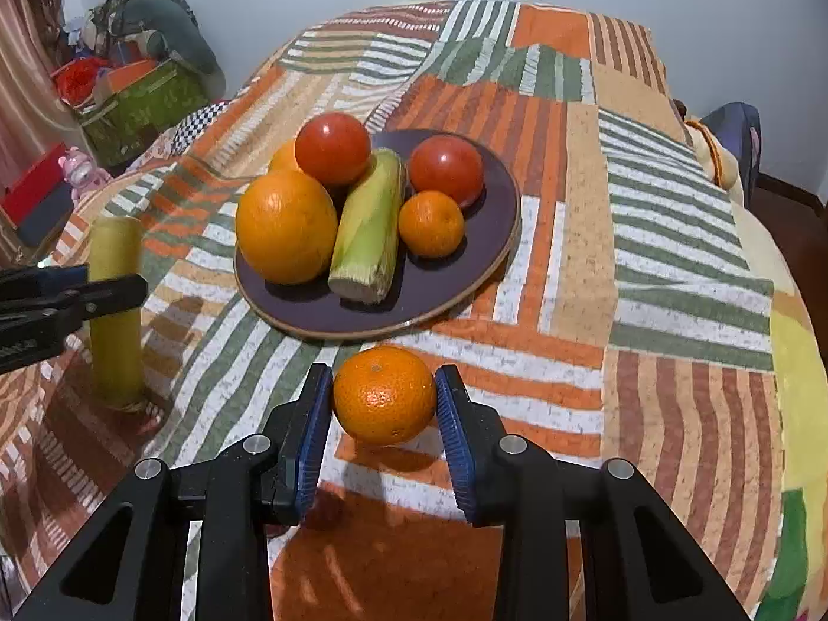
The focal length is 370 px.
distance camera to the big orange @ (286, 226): 18.3 cm.
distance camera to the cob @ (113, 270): 15.6 cm.
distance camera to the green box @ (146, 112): 111.1 cm.
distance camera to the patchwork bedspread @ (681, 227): 19.1 cm.
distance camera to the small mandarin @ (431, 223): 19.2 cm.
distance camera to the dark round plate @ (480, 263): 18.8 cm.
